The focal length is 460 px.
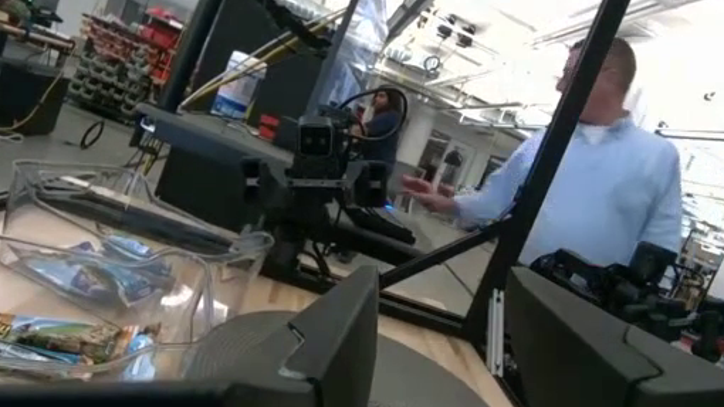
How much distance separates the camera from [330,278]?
688 millimetres

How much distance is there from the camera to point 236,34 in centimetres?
117.1

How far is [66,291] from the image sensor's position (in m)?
0.402

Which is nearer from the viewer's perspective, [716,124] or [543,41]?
[716,124]

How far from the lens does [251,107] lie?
3.985ft

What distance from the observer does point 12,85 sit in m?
2.857

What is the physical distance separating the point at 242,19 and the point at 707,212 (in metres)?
4.273

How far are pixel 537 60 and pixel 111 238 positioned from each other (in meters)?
4.558

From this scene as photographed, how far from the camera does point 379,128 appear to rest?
0.601 meters

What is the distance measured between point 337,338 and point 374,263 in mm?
710

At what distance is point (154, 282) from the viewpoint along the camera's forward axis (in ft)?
1.494

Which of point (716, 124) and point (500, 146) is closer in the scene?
point (716, 124)

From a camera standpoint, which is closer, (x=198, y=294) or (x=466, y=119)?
(x=198, y=294)

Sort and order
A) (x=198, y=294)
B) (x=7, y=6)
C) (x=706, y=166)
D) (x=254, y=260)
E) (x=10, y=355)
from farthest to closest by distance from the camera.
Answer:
1. (x=706, y=166)
2. (x=7, y=6)
3. (x=254, y=260)
4. (x=198, y=294)
5. (x=10, y=355)

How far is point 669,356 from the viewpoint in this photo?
61 mm

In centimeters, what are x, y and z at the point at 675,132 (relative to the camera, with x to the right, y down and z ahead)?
(254.0, -57.8, 350.2)

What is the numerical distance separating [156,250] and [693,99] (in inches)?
161.85

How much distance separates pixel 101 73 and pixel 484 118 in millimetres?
3291

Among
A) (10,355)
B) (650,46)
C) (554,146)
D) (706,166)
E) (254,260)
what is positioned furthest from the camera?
(706,166)

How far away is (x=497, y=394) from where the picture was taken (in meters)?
0.558

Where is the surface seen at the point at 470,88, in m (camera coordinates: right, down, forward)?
(1.079, -1.137, 4.472)

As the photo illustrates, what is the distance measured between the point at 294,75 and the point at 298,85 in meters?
0.027

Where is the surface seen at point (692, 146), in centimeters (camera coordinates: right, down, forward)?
(290.4, -50.2, 378.2)
